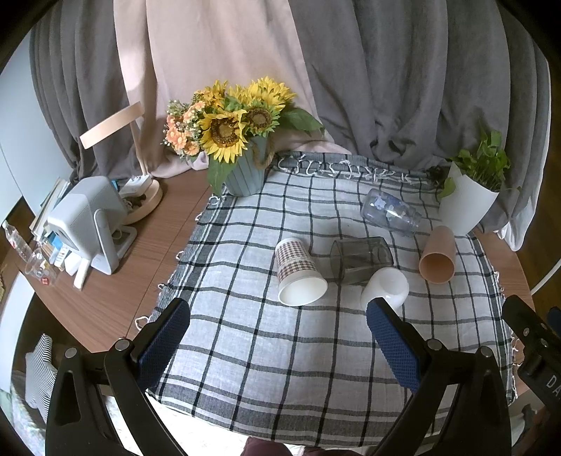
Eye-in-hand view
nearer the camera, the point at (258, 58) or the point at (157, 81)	the point at (258, 58)
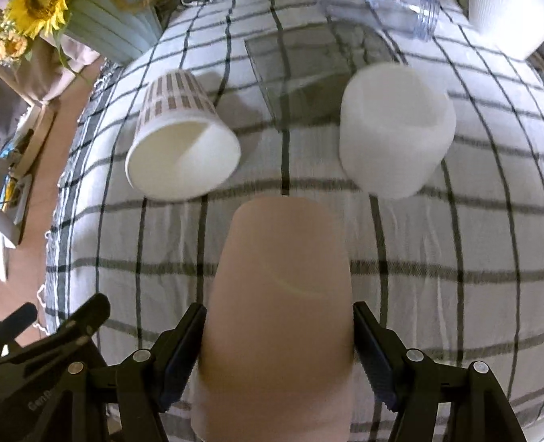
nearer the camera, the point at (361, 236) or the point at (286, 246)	the point at (286, 246)
